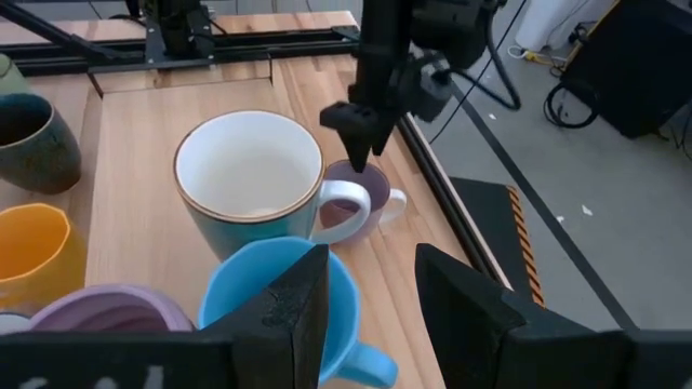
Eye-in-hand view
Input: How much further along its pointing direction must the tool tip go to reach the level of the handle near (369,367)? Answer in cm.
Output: 5.5 centimeters
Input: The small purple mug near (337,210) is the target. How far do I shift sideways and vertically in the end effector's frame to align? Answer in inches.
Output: left: 0.7 inches, down: 4.1 inches
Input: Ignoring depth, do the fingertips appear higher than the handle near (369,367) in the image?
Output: yes
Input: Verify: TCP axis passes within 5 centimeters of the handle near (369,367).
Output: no
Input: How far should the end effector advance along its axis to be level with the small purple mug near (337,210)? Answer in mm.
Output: 284 millimeters
